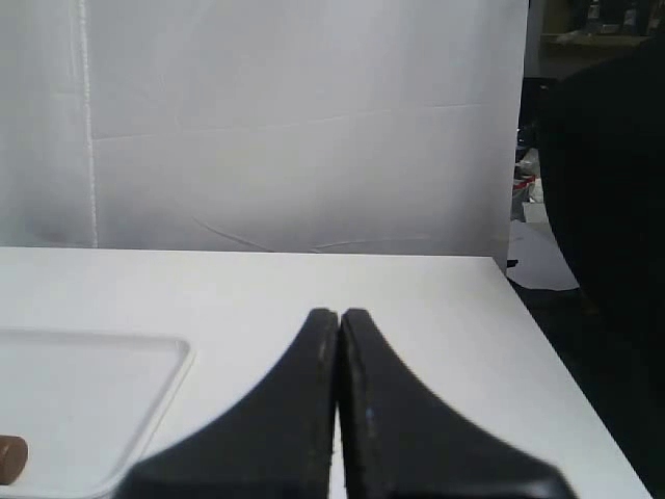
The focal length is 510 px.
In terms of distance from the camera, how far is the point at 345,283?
2.145 feet

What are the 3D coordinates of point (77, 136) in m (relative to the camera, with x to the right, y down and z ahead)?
(-0.386, -0.141, 0.784)

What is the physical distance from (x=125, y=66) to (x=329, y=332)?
76.3 cm

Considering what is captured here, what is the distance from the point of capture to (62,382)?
1.495 feet

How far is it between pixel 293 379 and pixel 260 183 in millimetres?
739

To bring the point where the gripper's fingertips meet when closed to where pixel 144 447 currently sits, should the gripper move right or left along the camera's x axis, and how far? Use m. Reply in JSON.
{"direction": "left", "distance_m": 0.142}

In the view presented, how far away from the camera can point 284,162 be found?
79.7 cm

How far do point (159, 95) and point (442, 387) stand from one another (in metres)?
0.579

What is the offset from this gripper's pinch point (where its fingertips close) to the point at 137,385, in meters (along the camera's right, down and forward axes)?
(-0.173, 0.104, 0.335)

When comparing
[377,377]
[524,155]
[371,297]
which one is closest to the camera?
[377,377]

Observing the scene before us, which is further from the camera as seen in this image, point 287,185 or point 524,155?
point 524,155

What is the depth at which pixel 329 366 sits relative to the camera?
8.9 cm

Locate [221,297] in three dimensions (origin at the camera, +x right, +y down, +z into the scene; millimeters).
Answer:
(-131, 81, 609)

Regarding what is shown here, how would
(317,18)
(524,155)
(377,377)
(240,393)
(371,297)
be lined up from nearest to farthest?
(377,377) → (240,393) → (371,297) → (317,18) → (524,155)

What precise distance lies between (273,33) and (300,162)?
0.189 meters

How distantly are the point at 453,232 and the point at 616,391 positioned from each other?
370mm

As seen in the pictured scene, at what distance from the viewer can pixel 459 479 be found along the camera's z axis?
0.053 meters

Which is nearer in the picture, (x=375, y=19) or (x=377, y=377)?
(x=377, y=377)

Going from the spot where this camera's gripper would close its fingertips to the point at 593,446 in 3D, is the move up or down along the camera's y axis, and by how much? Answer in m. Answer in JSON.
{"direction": "down", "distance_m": 0.136}

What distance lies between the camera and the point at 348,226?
82.8cm

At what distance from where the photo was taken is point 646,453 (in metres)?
0.423

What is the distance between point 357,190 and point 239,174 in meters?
0.188

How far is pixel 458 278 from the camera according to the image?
67.8cm

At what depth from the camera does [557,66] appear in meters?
3.572

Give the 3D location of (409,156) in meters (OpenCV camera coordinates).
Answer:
(0.121, -0.113, 0.793)

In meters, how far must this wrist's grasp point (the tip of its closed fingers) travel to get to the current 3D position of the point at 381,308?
0.485

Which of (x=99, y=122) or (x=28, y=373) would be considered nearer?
(x=28, y=373)
